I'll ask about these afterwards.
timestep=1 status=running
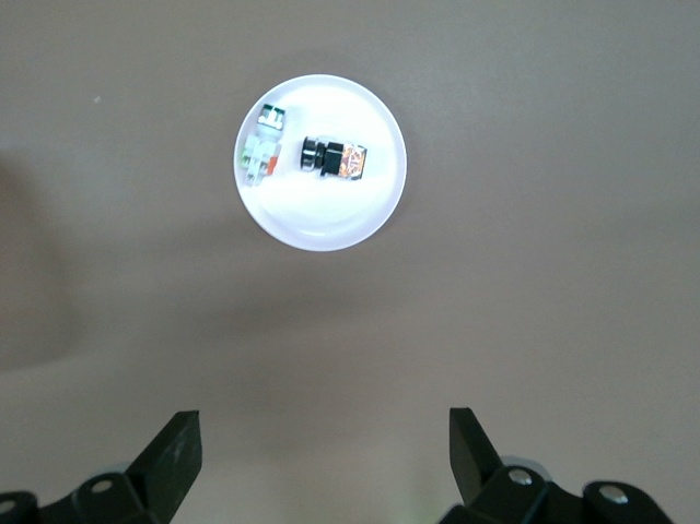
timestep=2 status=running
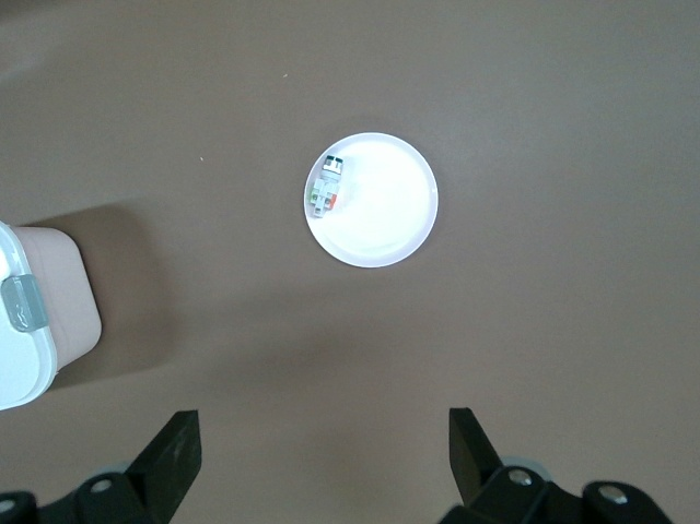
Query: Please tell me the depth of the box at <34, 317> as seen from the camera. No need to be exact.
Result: 19 inches
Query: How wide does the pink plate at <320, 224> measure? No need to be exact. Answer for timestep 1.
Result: 7 inches
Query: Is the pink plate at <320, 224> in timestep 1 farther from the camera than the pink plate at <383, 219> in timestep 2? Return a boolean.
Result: false
